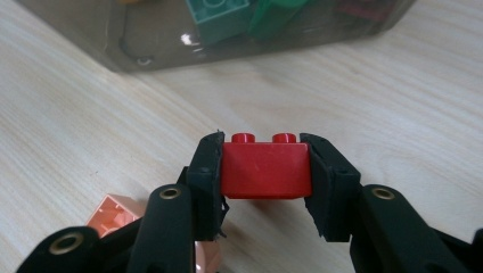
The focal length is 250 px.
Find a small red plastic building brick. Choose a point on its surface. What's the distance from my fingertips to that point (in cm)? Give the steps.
Where the fingertips would meet: at (260, 150), depth ≈ 11.2 cm
Small red plastic building brick: at (265, 167), depth ≈ 8.0 cm
Forward = object depth - fingertip depth = 8.0 - 11.2 = -3.2 cm
Right of the fingertips ≈ -0.1 cm
Down from the fingertips ≈ 0.4 cm
Straight-line distance = √(forward² + right² + down²) = √((-3.2)² + (-0.1)² + 0.4²) = 3.2 cm
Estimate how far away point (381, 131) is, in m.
0.134
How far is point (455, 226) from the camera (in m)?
0.117
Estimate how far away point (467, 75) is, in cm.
14.0
